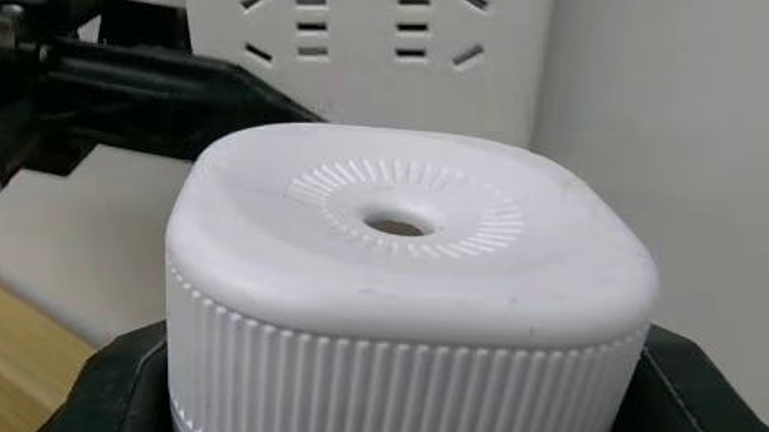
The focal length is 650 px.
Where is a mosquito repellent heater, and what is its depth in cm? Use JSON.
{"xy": [409, 366], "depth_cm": 6.2}
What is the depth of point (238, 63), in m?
0.159
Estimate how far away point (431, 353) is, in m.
0.062
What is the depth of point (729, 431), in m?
0.066
